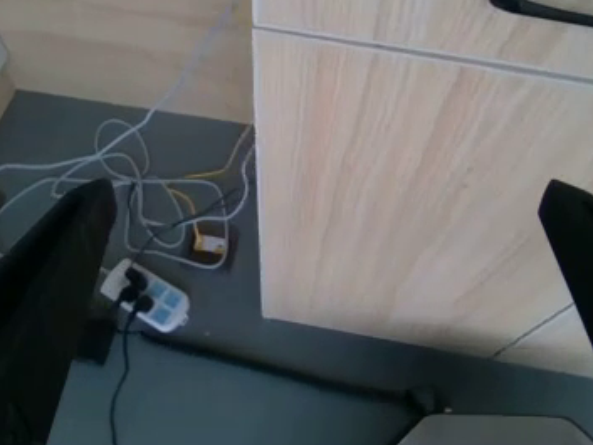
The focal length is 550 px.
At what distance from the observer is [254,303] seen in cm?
108.0

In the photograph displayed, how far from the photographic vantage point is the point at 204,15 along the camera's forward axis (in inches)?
39.25

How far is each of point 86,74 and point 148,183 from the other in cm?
27.0

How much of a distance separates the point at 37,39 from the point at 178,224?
0.463m

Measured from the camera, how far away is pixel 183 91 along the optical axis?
118.8 centimetres

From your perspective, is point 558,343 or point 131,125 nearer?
point 558,343

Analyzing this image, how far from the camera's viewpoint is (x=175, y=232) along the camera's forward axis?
1.130 m

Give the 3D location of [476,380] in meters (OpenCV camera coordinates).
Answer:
(0.331, 0.289, 1.036)

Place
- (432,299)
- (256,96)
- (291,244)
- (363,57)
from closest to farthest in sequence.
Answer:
(363,57), (256,96), (291,244), (432,299)

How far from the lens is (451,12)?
0.376 metres

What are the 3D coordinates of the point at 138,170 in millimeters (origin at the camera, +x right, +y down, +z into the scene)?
(-332, -111, 1187)

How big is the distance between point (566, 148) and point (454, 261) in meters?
0.251

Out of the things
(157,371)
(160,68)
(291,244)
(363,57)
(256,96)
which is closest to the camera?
(363,57)

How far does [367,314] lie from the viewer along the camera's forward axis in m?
0.922

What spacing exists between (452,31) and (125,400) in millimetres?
856

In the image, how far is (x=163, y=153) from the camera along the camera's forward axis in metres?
1.206

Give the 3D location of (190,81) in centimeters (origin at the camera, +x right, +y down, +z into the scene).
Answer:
(-21.6, -29.1, 115.2)

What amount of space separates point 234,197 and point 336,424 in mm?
486

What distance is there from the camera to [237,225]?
3.754ft

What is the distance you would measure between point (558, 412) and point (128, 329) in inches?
31.35

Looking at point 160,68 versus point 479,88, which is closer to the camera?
point 479,88

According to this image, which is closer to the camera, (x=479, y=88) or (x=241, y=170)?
(x=479, y=88)

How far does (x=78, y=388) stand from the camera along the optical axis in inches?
39.28
